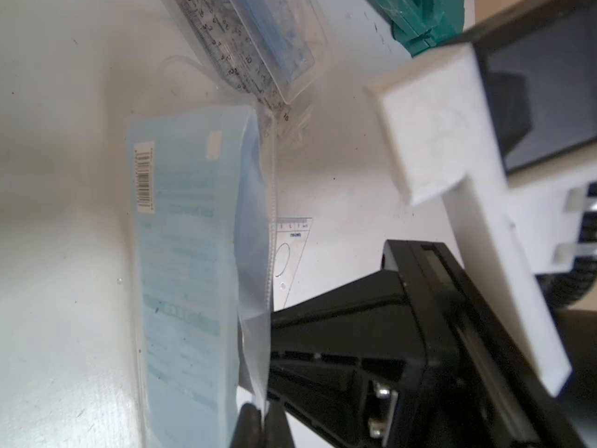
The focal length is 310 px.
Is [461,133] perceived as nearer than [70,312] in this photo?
Yes

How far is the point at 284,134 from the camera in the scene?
265 millimetres

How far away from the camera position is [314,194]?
0.953 feet

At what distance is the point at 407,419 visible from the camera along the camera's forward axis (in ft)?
0.36

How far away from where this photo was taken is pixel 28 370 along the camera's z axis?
0.447ft

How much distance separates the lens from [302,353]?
0.13 m

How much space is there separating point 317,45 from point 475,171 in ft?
0.82

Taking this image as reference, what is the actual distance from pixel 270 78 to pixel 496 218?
0.687 feet

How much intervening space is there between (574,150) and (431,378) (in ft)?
0.24

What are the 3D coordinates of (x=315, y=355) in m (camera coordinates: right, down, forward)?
(0.006, 0.050, 0.124)

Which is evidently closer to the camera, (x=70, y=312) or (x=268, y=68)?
(x=70, y=312)

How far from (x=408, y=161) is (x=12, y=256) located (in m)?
0.18

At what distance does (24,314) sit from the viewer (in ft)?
0.45

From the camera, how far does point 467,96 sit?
0.288 ft

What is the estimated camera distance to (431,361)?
0.331ft

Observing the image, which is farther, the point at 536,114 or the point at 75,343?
the point at 75,343

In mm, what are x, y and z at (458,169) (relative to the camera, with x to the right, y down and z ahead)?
(42, -13, 90)

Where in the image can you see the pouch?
(190, 279)
